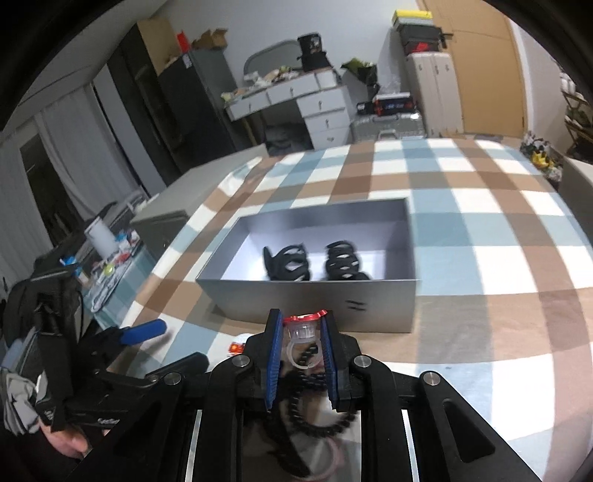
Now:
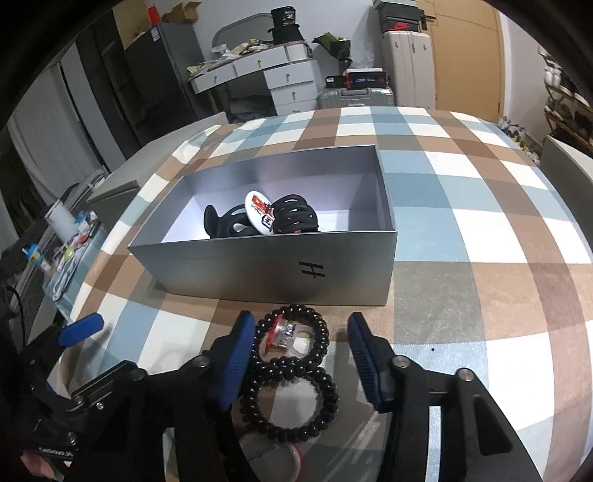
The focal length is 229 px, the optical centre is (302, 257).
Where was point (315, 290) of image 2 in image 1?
[357, 320]
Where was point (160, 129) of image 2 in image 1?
[197, 155]
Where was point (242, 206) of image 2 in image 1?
[293, 246]
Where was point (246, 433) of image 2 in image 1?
[295, 432]
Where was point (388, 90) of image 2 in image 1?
[417, 114]
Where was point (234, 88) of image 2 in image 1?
[268, 115]
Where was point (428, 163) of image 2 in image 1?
[454, 201]
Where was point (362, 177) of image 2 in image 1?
[395, 223]
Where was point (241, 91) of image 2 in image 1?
[275, 118]
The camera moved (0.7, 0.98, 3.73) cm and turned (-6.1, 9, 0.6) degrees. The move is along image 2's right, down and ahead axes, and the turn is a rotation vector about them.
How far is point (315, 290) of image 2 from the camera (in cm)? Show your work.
Match in image 1: (357, 320)
Lens distortion: small
With the camera's turn undone = (357, 320) rotated by (6.1, -9, -0.6) degrees = (320, 293)
Parallax in x = 320 − 315 = 5 px, too small to triangulate
Depth ≈ 13.4 cm
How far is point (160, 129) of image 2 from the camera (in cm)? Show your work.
Match in image 1: (197, 155)
Lens distortion: too large to triangulate
Depth ≈ 161.4 cm
